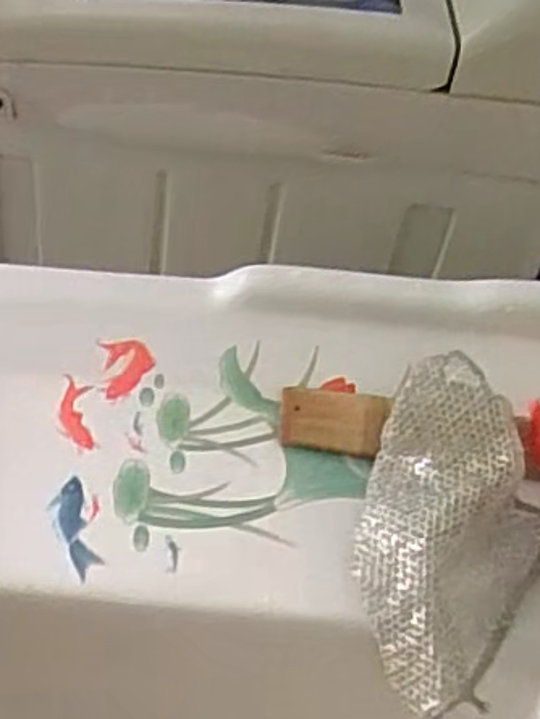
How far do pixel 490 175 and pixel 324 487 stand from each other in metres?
0.224

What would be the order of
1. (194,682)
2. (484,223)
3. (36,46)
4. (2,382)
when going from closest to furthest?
(194,682)
(2,382)
(36,46)
(484,223)

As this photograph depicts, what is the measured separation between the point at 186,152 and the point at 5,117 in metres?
0.110

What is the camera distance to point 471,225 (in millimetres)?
602

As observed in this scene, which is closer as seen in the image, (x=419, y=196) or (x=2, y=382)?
(x=2, y=382)

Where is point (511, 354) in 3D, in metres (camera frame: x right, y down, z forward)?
(0.121, -0.003, 0.492)

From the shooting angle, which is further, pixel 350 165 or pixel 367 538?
pixel 350 165

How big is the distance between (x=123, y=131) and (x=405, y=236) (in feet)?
0.619

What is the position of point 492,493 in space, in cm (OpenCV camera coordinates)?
(9.0, 5.5, 40.2)

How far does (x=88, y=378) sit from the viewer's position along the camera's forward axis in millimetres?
470

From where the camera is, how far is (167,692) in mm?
404

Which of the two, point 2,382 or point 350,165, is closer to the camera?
point 2,382

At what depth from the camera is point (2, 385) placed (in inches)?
18.04

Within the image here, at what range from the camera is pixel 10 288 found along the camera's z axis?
1.618 ft

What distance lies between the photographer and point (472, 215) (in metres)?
0.593

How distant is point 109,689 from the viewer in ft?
1.314

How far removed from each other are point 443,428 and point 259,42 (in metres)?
0.240

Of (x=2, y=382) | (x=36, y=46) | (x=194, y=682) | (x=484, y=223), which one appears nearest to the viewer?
(x=194, y=682)

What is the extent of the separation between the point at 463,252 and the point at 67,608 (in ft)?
1.181

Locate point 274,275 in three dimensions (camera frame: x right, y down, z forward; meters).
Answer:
(0.002, -0.044, 0.494)

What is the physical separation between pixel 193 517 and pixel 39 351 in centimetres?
12.1

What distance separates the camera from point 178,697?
15.91 inches

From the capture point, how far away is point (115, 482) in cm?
43.1
